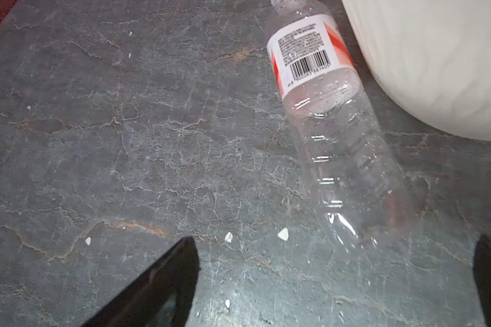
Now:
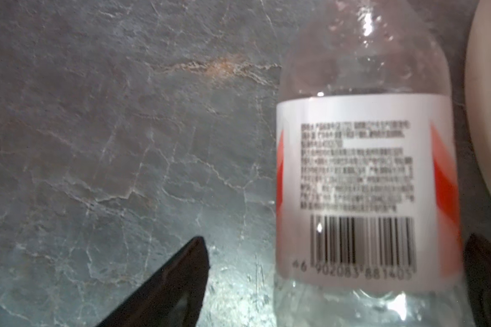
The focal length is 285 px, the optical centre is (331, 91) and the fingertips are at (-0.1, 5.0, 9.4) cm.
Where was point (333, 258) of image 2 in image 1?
[301, 73]
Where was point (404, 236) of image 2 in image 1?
[323, 55]
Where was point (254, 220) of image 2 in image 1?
[261, 120]
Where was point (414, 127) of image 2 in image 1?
[317, 24]
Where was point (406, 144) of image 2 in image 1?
[316, 30]
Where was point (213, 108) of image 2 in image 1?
[237, 73]
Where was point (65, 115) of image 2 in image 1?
[166, 92]
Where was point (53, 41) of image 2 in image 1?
[159, 61]
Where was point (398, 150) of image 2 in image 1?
[313, 32]
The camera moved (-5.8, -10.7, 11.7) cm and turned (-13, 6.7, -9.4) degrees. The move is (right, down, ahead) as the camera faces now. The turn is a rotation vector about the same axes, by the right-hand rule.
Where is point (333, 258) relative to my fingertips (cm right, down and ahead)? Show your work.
In image 1: (301, 73)
Lens distortion: small
Corrected for the turn = (301, 73) rotated by (13, -6.7, 9.4) degrees = (274, -3)
Disparity in y = -3 - 258 = -261 px
Pixels from centre = -3 - 91 = -94 px
Depth = (focal length · move down - pixels from centre · move ahead) / disparity = (285 · (-10.7) - (-94) · 11.7) / (-261) = (-3049.5 - (-1099.8)) / (-261) = -1949.7 / (-261) = 7.5 cm
Right of the camera ≈ 0.0 cm
Down from the camera ≈ 4.1 cm
Offset = (right, down, depth) - fingertips = (0.0, 4.1, 7.5) - (-0.1, 5.0, 9.4) = (0.1, -0.9, -1.9) cm
Between the fingers? maybe
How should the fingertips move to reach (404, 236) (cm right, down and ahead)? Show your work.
In image 1: (323, 55)
Lens distortion: small
Corrected for the turn = (323, 55) rotated by (13, -6.7, 9.4) degrees = (300, -18)
Disparity in y = -18 - 236 = -254 px
Pixels from centre = -18 - 91 = -109 px
Depth = (focal length · move down - pixels from centre · move ahead) / disparity = (285 · (-10.7) - (-109) · 11.7) / (-254) = (-3049.5 - (-1275.3)) / (-254) = -1774.2 / (-254) = 7.0 cm
Right of the camera ≈ 1.8 cm
Down from the camera ≈ 3.3 cm
Offset = (right, down, depth) - fingertips = (1.8, 3.3, 7.0) - (-0.1, 5.0, 9.4) = (1.9, -1.7, -2.4) cm
Between the fingers? no
